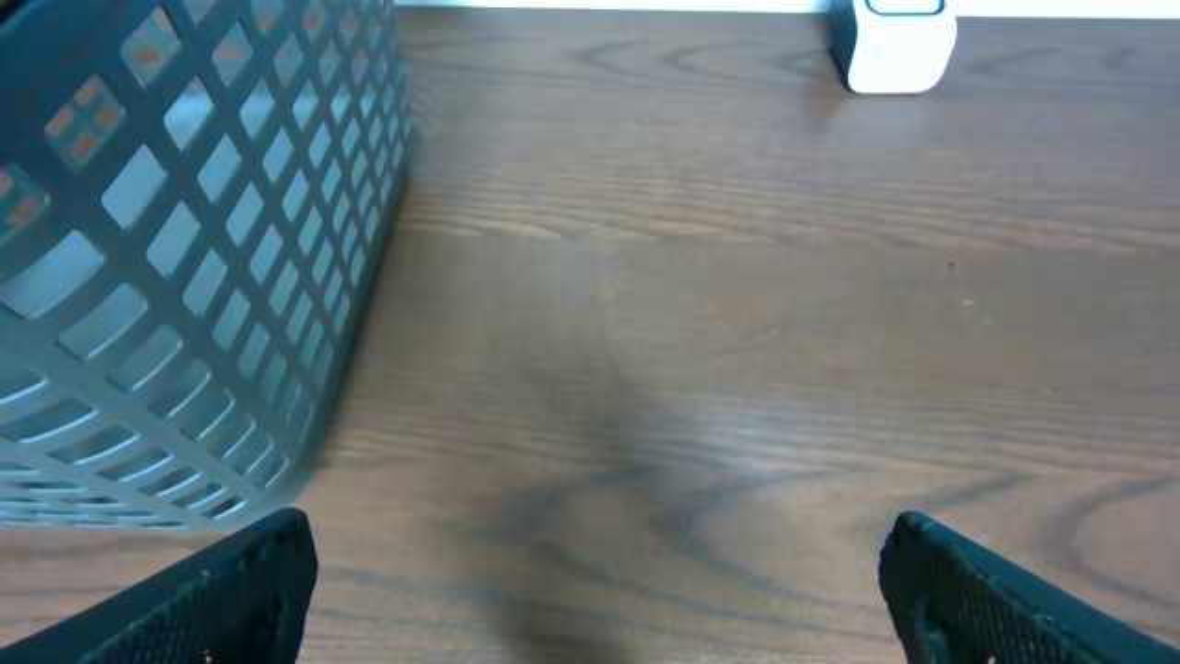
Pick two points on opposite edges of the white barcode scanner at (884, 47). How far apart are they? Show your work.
Physical size ≈ 10.3 cm
Opposite edges: (832, 47), (952, 47)
Apparent size = 952 - 832 = 120 px
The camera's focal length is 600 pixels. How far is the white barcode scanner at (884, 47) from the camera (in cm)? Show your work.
Depth = focal length · physical size / apparent size = 600 · 10.3 / 120 = 51.5 cm
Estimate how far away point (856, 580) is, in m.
0.313
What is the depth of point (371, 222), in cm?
38.9
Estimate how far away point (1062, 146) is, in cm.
51.8
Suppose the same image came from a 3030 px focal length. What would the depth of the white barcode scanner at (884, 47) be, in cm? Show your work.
Depth = focal length · physical size / apparent size = 3030 · 10.3 / 120 = 260.1 cm
